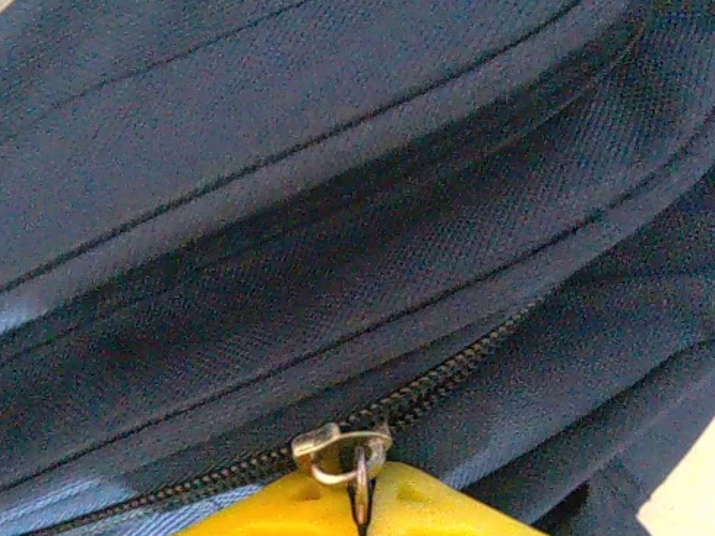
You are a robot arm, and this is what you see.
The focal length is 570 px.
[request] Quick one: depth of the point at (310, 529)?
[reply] 0.07 meters
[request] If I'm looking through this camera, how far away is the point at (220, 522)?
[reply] 0.07 meters
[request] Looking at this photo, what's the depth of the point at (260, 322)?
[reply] 0.09 meters
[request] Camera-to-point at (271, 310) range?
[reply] 0.09 meters
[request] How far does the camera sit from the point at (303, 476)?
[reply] 0.08 meters
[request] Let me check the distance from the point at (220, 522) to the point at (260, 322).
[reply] 0.03 meters
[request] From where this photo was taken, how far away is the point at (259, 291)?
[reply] 0.09 meters
